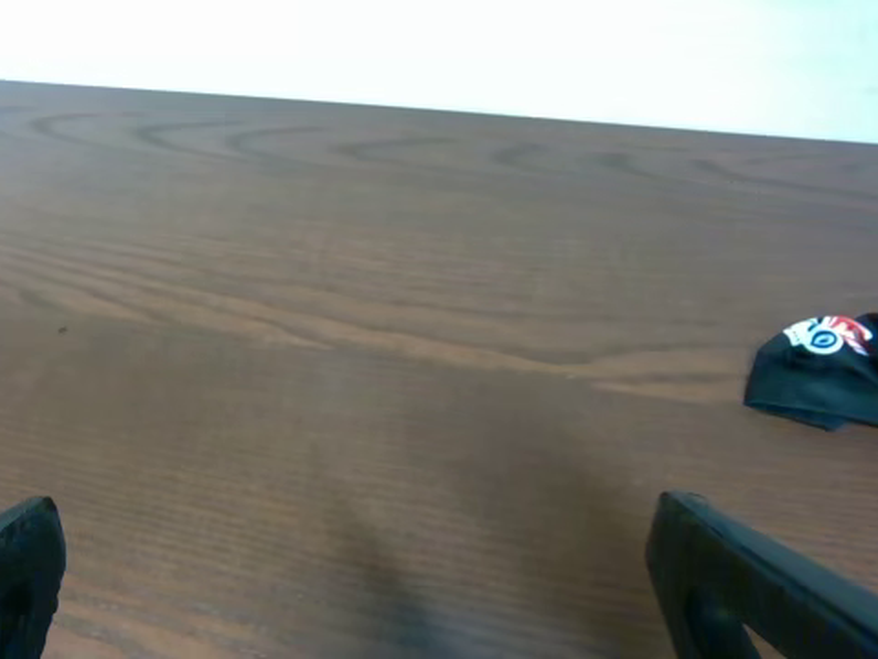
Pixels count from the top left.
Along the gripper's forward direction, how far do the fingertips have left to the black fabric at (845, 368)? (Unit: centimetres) approximately 18.6 centimetres
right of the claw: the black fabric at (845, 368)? yes
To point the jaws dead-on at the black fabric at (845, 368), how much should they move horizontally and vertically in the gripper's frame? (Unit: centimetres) right: 24.4 centimetres and down: 6.8 centimetres
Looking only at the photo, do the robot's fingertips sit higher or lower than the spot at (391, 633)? higher
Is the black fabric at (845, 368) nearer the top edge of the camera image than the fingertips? yes
